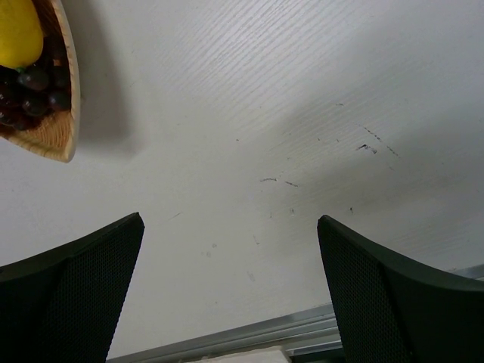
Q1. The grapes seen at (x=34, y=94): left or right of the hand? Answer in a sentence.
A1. Relative to my fingers, the grapes seen at (x=34, y=94) is on my left.

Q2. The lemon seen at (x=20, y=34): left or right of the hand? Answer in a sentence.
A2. Relative to my fingers, the lemon seen at (x=20, y=34) is on my left.

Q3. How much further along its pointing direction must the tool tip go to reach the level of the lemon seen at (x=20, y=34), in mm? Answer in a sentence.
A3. For the fingertips to be even with the lemon seen at (x=20, y=34), the arm must advance 155 mm.

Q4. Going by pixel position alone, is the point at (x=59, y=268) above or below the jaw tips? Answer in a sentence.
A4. The point at (x=59, y=268) appears below the jaw tips in the photo.

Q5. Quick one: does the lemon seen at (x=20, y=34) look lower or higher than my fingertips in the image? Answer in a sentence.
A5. The lemon seen at (x=20, y=34) is higher in the image.

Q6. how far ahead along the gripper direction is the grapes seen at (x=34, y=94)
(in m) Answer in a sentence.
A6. The approach depth from the fingertips to the grapes seen at (x=34, y=94) is about 0.147 m.

